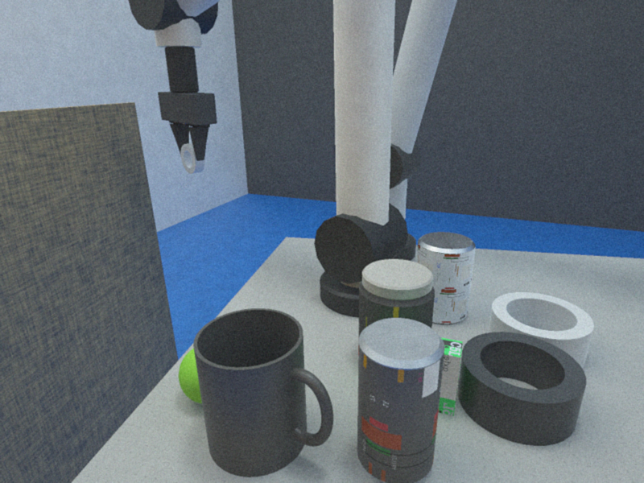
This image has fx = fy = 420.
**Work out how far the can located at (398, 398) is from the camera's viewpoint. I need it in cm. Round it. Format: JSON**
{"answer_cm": 31}

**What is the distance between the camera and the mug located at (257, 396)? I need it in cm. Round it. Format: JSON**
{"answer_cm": 32}

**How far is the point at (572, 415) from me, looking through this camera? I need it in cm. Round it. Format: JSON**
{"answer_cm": 37}

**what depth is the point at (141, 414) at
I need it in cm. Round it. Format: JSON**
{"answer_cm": 42}

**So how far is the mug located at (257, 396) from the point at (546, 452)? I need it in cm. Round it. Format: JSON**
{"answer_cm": 26}

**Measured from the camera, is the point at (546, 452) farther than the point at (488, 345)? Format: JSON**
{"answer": false}

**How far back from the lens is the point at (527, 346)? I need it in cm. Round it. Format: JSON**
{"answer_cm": 44}

